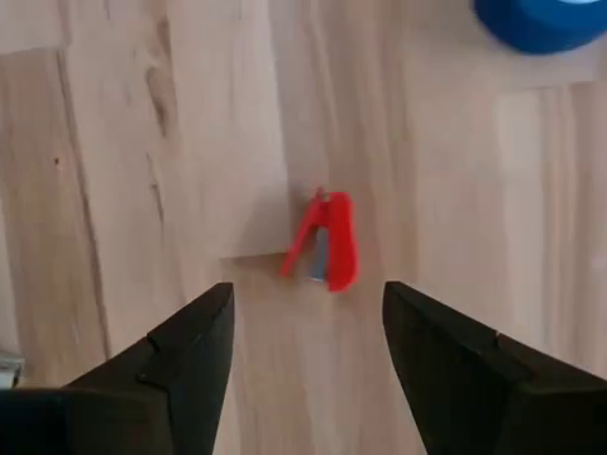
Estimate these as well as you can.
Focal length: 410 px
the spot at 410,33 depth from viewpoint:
6.8 in
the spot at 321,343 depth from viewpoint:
7.3 in
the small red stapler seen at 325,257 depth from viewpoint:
6.6 in
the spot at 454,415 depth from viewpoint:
2.9 in
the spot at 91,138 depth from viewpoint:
7.1 in
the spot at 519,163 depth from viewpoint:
6.9 in
